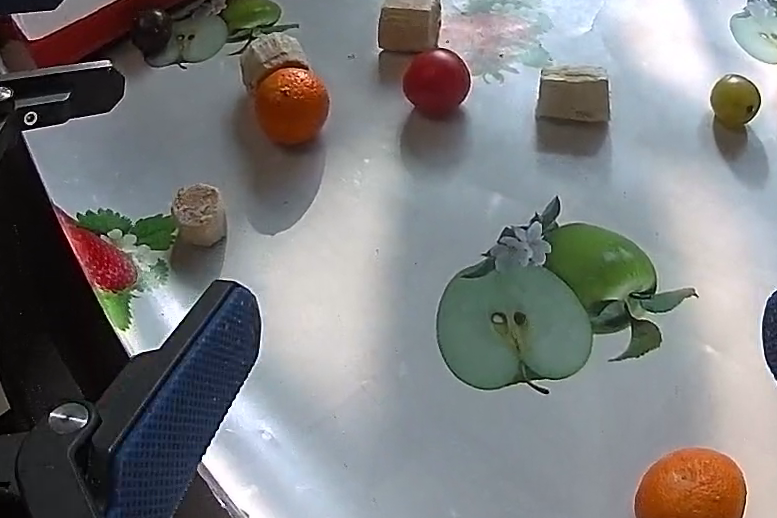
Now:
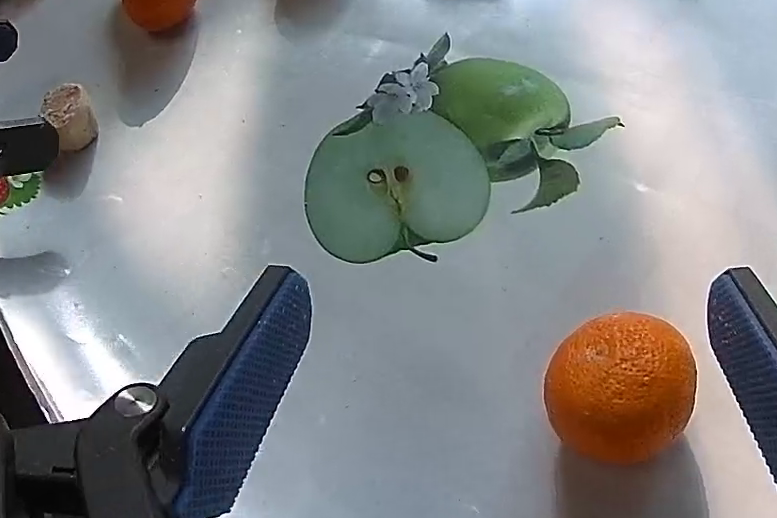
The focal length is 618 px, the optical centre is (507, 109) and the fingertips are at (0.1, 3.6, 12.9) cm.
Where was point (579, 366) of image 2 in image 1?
[669, 485]
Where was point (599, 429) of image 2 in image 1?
out of view
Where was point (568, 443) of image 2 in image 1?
out of view
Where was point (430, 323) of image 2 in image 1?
[543, 443]
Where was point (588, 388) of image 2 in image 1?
[675, 502]
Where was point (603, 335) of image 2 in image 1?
[687, 464]
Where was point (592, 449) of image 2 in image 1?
out of view
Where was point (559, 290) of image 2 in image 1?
[644, 427]
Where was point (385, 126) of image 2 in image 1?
[506, 275]
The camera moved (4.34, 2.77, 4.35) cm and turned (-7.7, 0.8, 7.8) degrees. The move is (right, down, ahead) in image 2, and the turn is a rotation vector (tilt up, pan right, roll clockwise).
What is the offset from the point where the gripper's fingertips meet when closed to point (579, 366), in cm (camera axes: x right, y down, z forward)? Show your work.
Match in image 1: (669, 485)
Lens distortion: too large to triangulate
Depth ≈ 12.3 cm
Right of the camera ≈ 1.5 cm
Down from the camera ≈ 5.5 cm
Offset = (right, down, depth) - fingertips = (1.5, 5.5, 12.3) - (0.1, 3.6, 12.9) = (1.4, 1.9, -0.6) cm
Between the fingers? maybe
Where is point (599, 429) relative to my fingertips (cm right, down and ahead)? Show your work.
Match in image 1: out of view, so can't triangulate
Depth ≈ 11.5 cm
Right of the camera ≈ 1.9 cm
Down from the camera ≈ 6.6 cm
Offset = (right, down, depth) - fingertips = (1.9, 6.6, 11.5) - (0.1, 3.6, 12.9) = (1.8, 3.0, -1.4) cm
Between the fingers? no
